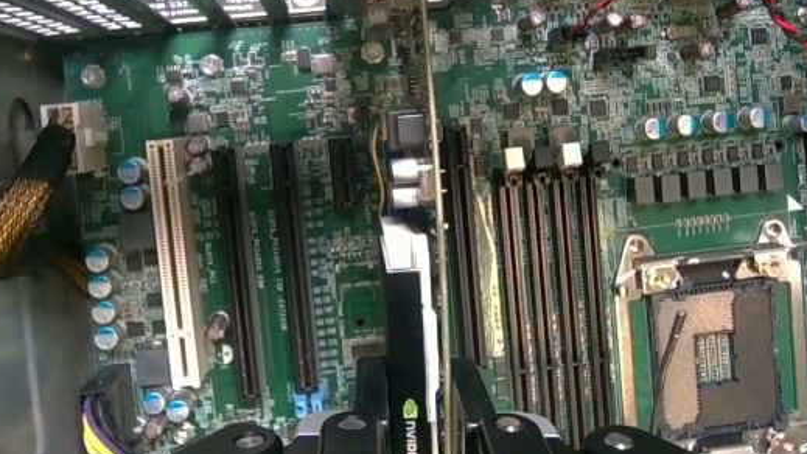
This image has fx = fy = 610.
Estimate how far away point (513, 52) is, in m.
0.23
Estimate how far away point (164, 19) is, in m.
0.20
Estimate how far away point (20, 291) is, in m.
0.19
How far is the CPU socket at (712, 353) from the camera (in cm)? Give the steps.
Actual size ≈ 7.4 cm
Opposite edges: (703, 253), (721, 442)
Apparent size = √((721 − 703)² + (442 − 253)²) = 190 px
Depth = focal length × actual size / apparent size = 610 × 7.4 / 190 = 23.8 cm
